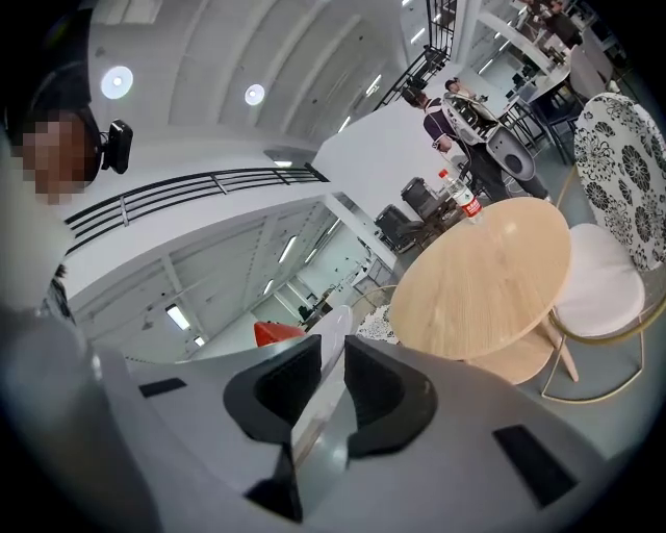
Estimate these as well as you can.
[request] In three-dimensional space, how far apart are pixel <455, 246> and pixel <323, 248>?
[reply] 546.2 centimeters.
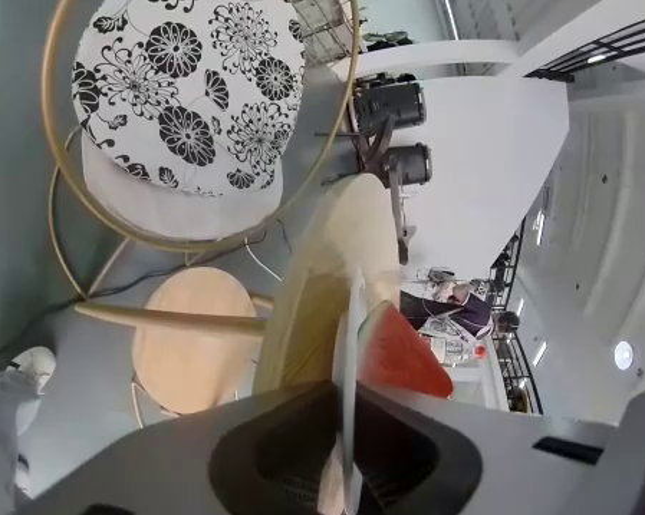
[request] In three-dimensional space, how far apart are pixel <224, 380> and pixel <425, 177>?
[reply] 317.7 centimeters.
